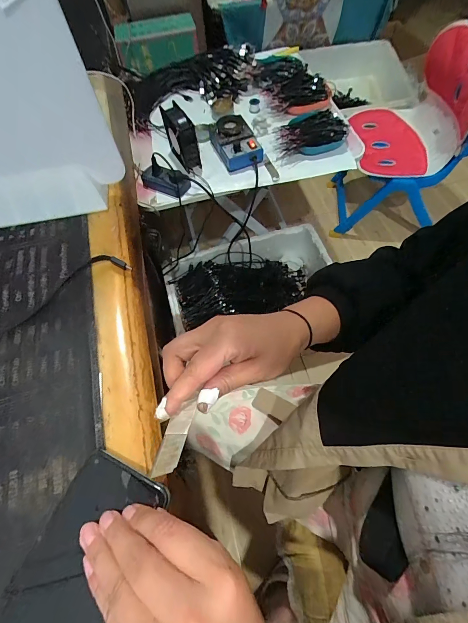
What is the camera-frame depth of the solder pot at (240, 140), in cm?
78.2
